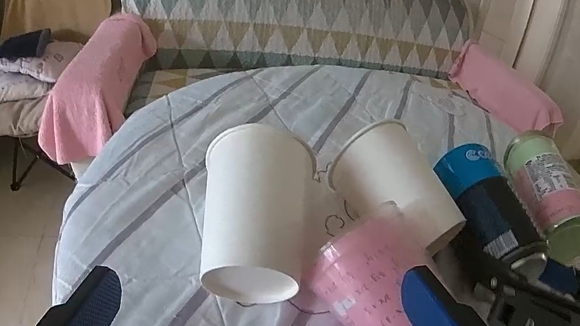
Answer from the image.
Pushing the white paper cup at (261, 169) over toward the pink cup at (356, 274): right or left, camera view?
Right.
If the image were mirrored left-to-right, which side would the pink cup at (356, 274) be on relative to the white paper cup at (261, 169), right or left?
Left.
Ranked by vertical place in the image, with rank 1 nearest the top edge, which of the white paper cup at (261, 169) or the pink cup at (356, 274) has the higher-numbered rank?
The pink cup.
